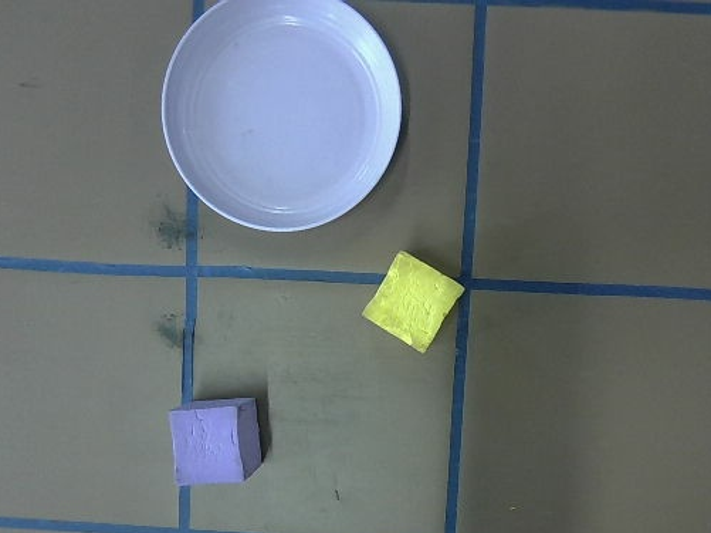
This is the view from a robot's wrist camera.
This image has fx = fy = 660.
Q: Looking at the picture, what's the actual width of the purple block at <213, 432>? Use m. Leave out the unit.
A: 0.071
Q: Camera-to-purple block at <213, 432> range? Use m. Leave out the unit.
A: 0.528
